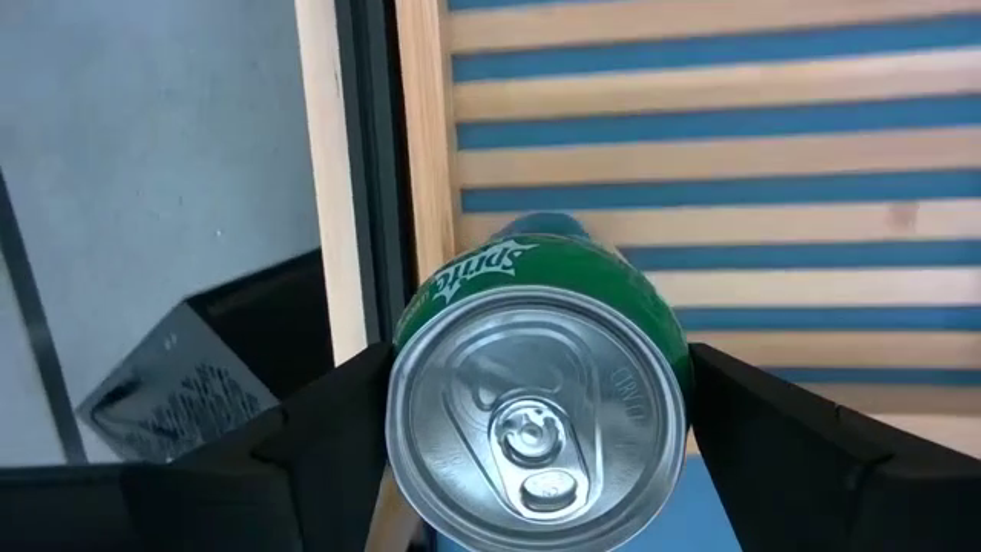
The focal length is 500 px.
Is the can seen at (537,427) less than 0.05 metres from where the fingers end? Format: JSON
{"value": true}
